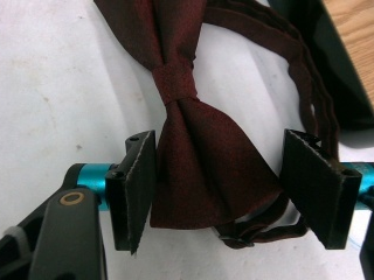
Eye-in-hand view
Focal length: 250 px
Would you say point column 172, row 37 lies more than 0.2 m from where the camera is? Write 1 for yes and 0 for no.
0
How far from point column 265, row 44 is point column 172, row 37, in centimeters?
Just about 7.1 cm.
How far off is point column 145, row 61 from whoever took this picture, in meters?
Looks like 0.095 m.
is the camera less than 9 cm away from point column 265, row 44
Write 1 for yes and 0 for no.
0
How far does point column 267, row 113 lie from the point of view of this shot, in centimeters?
The depth is 13.3 cm.
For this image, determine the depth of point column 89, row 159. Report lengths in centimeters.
11.3 cm or so.
